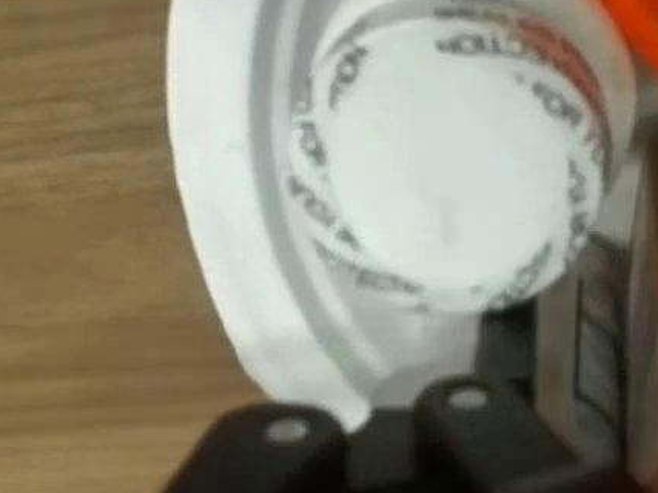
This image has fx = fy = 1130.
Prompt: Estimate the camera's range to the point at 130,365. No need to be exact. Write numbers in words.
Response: twenty-eight centimetres

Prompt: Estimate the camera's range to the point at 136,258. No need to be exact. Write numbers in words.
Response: twenty-six centimetres

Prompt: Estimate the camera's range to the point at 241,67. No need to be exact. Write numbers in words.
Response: twenty-one centimetres

